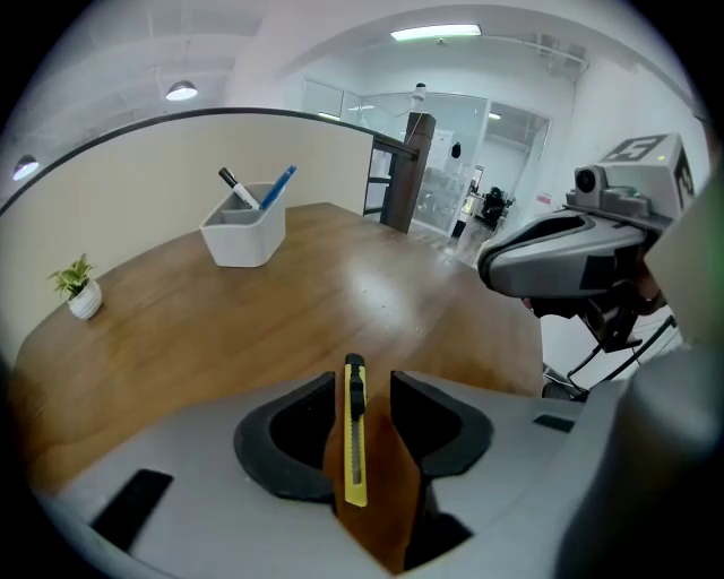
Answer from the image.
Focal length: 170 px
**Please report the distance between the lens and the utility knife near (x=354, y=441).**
It's about 8.3 cm away.

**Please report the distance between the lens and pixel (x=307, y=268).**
It's about 22.1 cm away.

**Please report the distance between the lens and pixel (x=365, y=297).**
It's about 19.2 cm away.

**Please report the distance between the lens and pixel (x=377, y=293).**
It's about 20.0 cm away.

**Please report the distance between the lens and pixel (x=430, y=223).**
It's about 292.4 cm away.

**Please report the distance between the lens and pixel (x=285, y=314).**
It's about 15.8 cm away.

